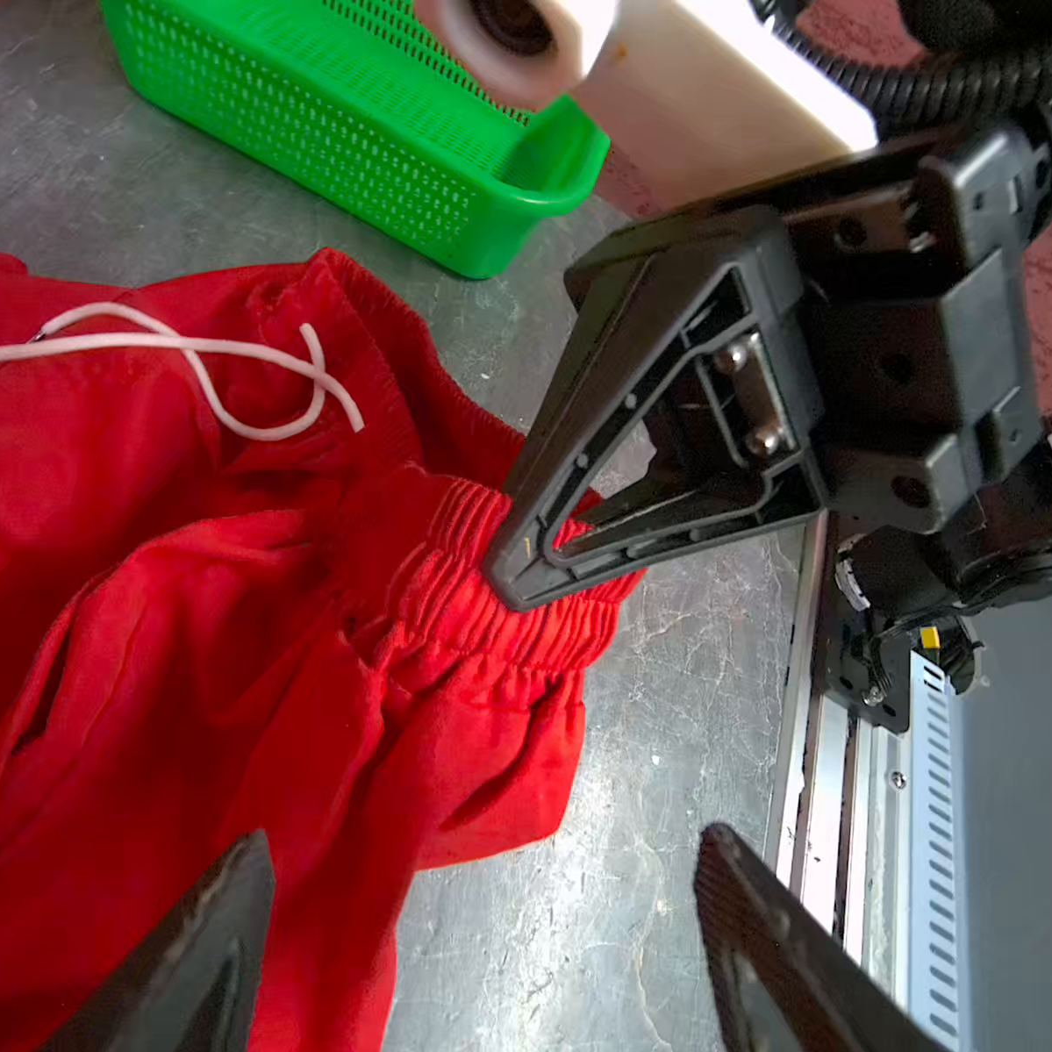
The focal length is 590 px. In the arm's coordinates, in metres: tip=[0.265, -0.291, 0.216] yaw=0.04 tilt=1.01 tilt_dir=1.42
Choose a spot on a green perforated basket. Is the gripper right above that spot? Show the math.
Green perforated basket: pixel (327, 85)
Where the gripper would land: (392, 873)
Error right in the picture ≈ -0.060 m
Error up in the picture ≈ 0.382 m
Picture right, in the arm's axes = (cos(yaw), sin(yaw)) = (cos(0.04), sin(0.04)) = (0.999, 0.040)
Picture up, in the arm's axes = (-sin(yaw), cos(yaw)) = (-0.040, 0.999)
Move = error right × picture right + error up × picture up = -0.060 × (0.999, 0.040) + 0.382 × (-0.040, 0.999) = (-0.075, 0.379) m
New position = tip + move = (0.265, -0.291) + (-0.075, 0.379) = (0.190, 0.088) m
Distance to move = √((-0.075)² + 0.379²) = 0.386 m
Lined up (within 0.02 m)? 0.386 ≥ 0.02, so no
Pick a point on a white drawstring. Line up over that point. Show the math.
White drawstring: pixel (164, 338)
Where the gripper would land: (392, 873)
Error right in the picture ≈ -0.115 m
Error up in the picture ≈ 0.216 m
Picture right, in the arm's axes = (cos(yaw), sin(yaw)) = (cos(0.04), sin(0.04)) = (0.999, 0.040)
Picture up, in the arm's axes = (-sin(yaw), cos(yaw)) = (-0.040, 0.999)
Move = error right × picture right + error up × picture up = -0.115 × (0.999, 0.040) + 0.216 × (-0.040, 0.999) = (-0.124, 0.211) m
New position = tip + move = (0.265, -0.291) + (-0.124, 0.211) = (0.141, -0.080) m
Distance to move = √((-0.124)² + 0.211²) = 0.245 m
Lined up before the move (within 0.02 m)? 0.245 ≥ 0.02, so no
